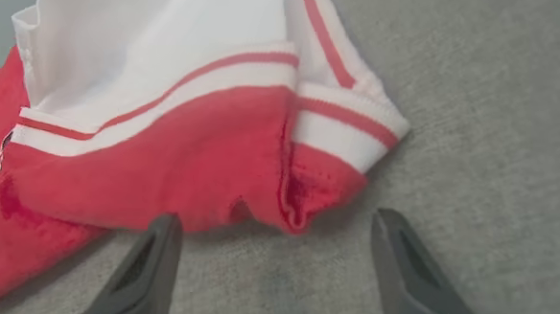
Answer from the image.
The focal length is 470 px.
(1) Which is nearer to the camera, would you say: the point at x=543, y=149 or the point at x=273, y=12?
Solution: The point at x=543, y=149.
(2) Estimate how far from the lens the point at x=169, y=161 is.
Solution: 13.1 centimeters.
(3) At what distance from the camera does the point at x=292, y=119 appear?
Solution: 11.6 centimeters.
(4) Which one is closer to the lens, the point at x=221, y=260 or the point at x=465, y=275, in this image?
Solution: The point at x=465, y=275.
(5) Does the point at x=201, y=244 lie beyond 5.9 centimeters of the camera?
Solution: Yes.
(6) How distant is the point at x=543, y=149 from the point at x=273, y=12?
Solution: 9.6 centimeters.
